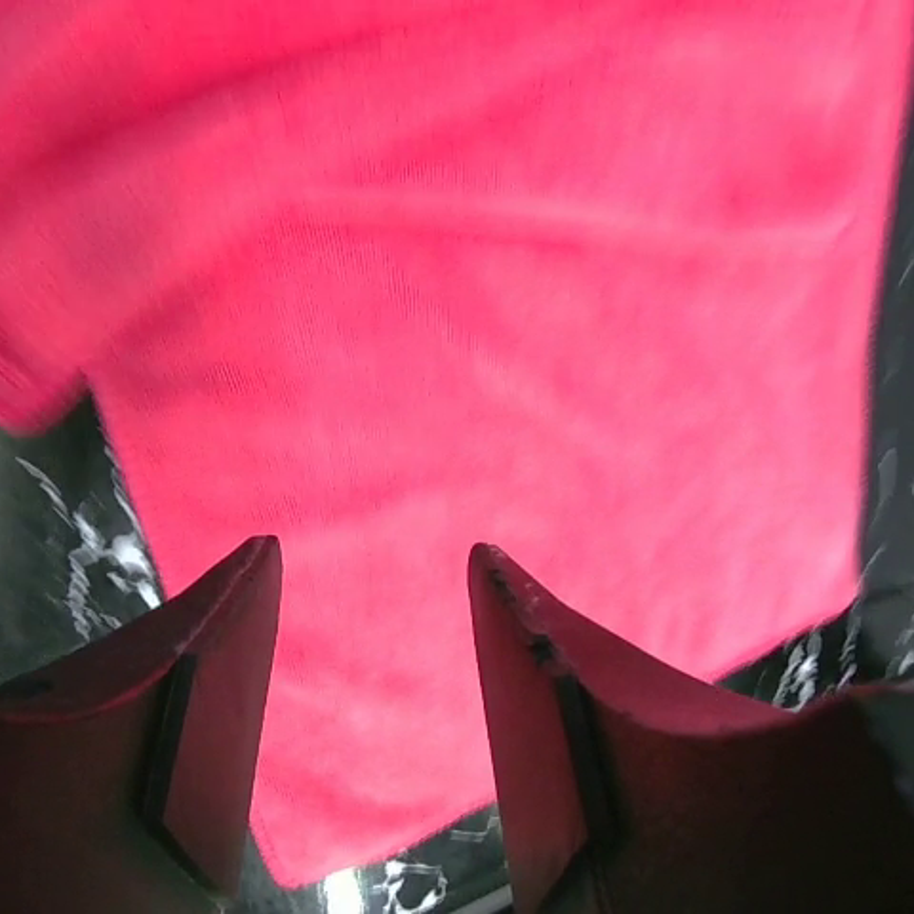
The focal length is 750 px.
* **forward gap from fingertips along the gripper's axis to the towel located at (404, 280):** 9.3 centimeters
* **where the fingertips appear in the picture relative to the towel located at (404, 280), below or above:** below
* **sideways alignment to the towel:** 0.7 centimeters right
